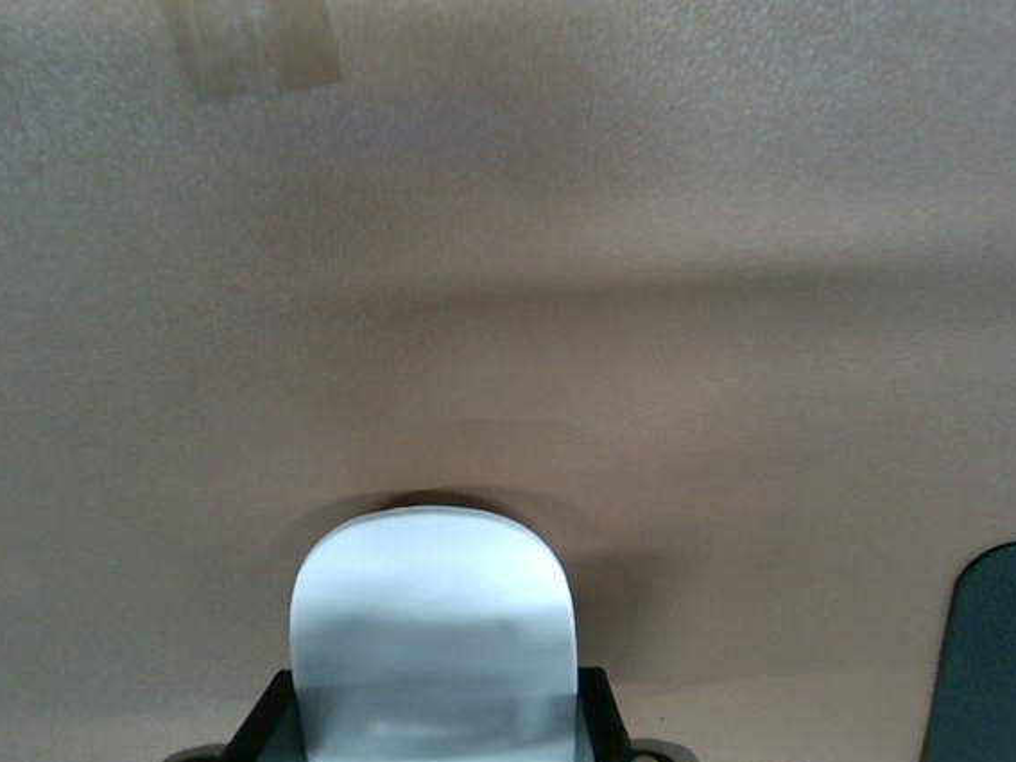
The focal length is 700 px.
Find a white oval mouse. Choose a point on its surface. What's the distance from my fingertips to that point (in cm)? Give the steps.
Where the fingertips would meet: at (442, 700), depth ≈ 16.4 cm
White oval mouse: at (434, 619), depth ≈ 14.1 cm
Ahead = object depth − fingertip depth = 14.1 − 16.4 = -2.3 cm
Right of the fingertips ≈ 0.0 cm
Down from the fingertips ≈ -2.5 cm
Distance = √(ahead² + right² + down²) = √((-2.3)² + 0.0² + (-2.5)²) = 3.4 cm
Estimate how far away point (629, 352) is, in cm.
12.7
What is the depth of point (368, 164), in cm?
11.2
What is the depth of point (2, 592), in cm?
15.2
